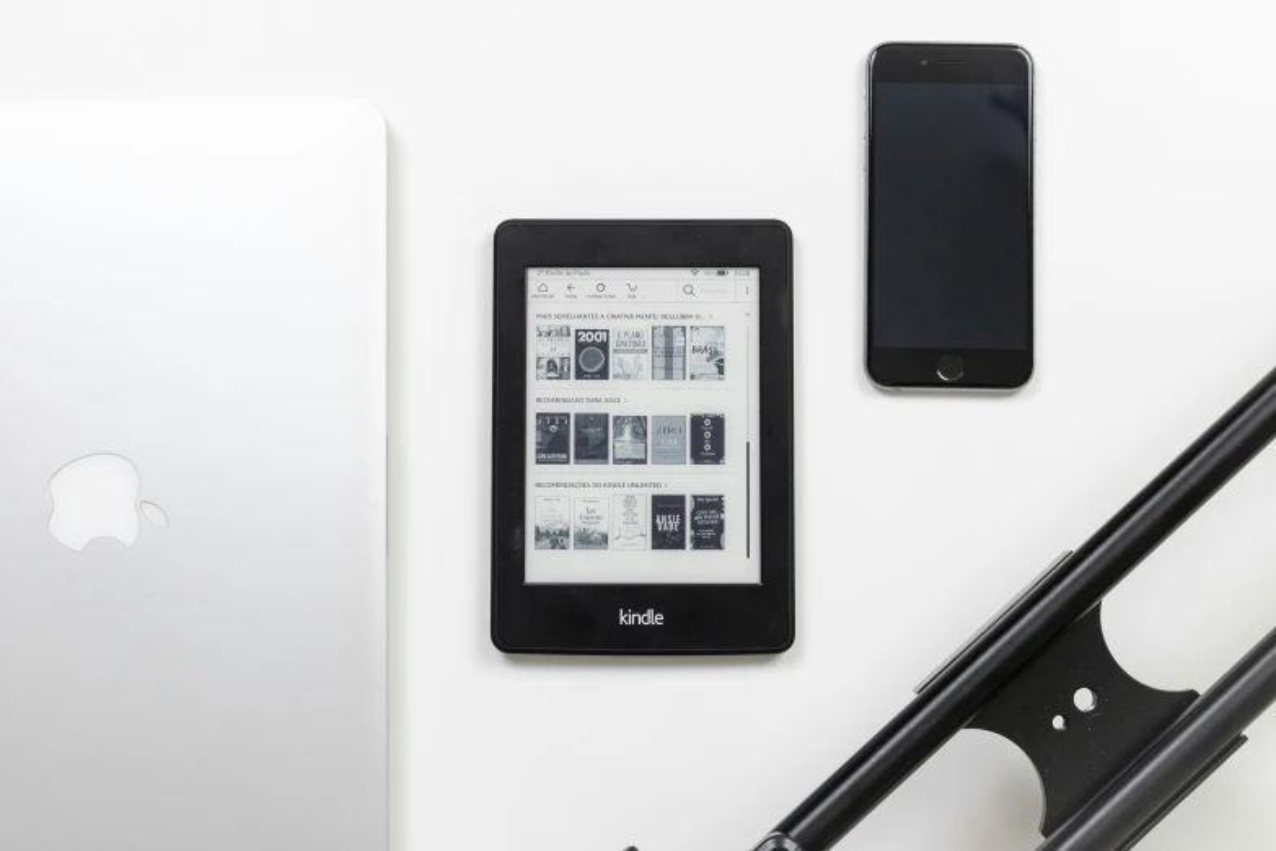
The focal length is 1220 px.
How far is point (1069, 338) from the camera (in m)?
0.492
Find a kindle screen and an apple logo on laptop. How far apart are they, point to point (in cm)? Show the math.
Kindle screen: at (642, 426), depth ≈ 48.4 cm
Apple logo on laptop: at (98, 502), depth ≈ 47.2 cm
Gap in the image plane ≈ 21.3 cm
Depth gap = 48.4 - 47.2 = 1.2 cm
Straight-line distance = sqrt(gap in the image plane^2 + depth gap^2) = sqrt(21.3^2 + 1.2^2) = 21.3 cm
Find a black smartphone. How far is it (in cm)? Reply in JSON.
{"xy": [950, 217], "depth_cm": 48.4}
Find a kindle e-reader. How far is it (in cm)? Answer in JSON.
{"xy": [642, 437], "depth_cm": 48.4}
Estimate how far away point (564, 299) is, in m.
0.486
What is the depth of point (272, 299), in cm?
47.4
